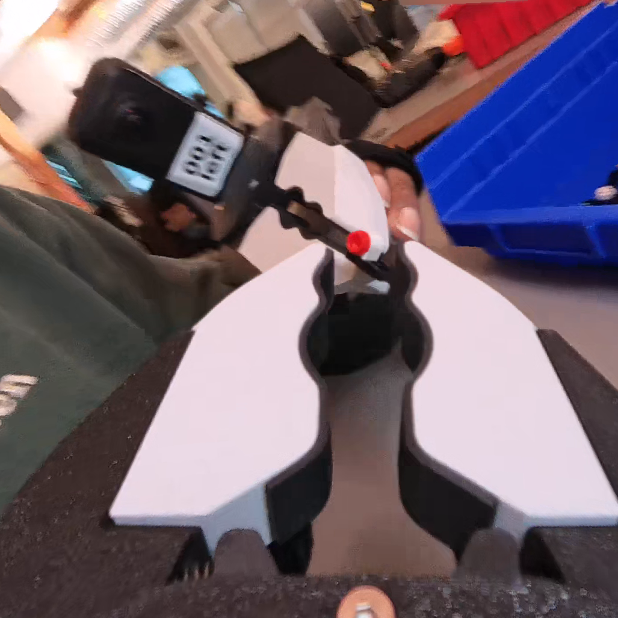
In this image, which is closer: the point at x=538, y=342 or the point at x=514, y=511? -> point at x=514, y=511
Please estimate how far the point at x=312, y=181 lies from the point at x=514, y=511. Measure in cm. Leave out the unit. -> 15.3
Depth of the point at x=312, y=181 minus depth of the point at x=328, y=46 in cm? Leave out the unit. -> -455.8
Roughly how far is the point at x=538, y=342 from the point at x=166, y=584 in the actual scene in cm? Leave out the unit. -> 7.0
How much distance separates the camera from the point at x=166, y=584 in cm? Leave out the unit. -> 6.1
